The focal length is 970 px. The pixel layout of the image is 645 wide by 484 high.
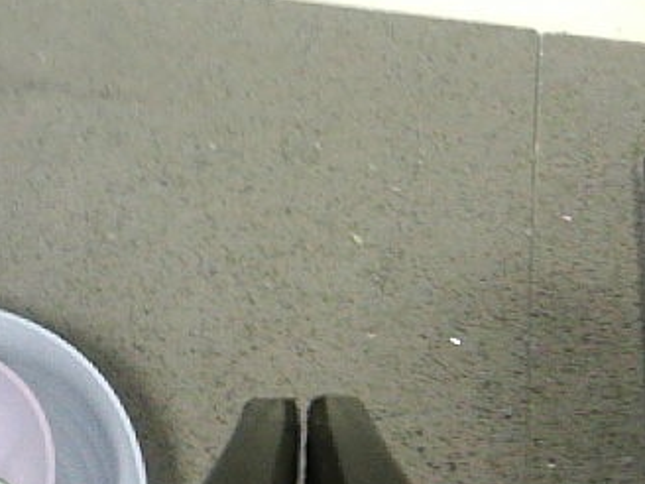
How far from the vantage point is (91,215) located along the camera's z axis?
517mm

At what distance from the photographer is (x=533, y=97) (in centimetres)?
59.1

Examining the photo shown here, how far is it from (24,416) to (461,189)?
0.877 feet

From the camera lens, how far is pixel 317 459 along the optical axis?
10.3 cm

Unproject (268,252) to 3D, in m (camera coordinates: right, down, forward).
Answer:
(-0.027, 0.006, 0.505)

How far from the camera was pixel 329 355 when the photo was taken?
0.465 metres

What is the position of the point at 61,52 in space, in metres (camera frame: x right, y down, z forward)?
(-0.160, -0.117, 0.600)

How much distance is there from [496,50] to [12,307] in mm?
335

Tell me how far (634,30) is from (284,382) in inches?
13.32

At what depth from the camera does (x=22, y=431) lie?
388mm

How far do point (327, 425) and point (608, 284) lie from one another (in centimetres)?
41.7

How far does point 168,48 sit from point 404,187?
18.1 cm

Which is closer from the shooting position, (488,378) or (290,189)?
(488,378)

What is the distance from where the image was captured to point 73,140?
55.1cm

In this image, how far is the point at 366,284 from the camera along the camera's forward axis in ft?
1.622

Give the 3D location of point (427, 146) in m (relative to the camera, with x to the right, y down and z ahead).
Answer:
(0.061, -0.055, 0.561)

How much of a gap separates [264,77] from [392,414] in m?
0.242

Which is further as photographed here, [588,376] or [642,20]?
[642,20]

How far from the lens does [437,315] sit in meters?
0.483

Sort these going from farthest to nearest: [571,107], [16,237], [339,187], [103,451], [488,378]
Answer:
[571,107], [339,187], [16,237], [488,378], [103,451]

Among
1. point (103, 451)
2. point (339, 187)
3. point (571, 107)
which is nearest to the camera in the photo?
point (103, 451)

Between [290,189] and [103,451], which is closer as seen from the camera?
[103,451]

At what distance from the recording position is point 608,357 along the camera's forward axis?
1.550 ft
